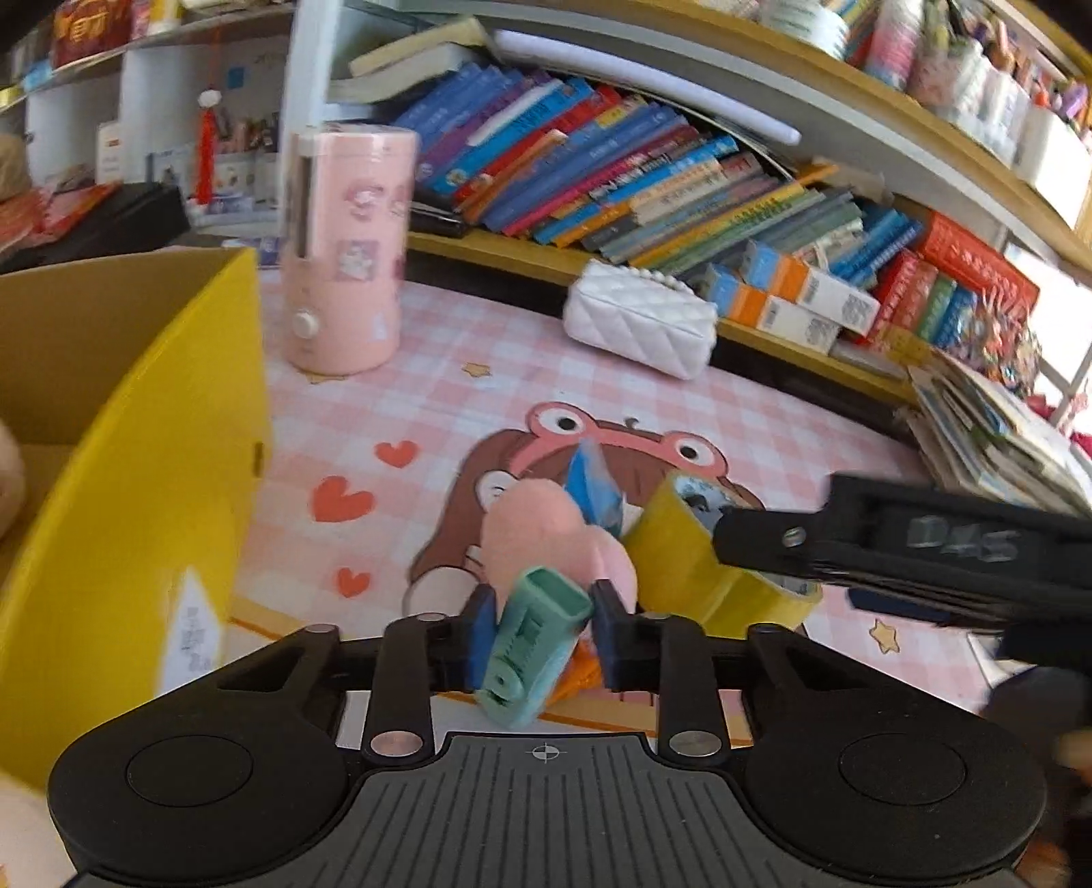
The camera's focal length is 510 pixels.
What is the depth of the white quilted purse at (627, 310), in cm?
39.4
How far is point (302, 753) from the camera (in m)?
0.054
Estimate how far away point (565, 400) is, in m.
0.347
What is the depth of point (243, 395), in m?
0.190
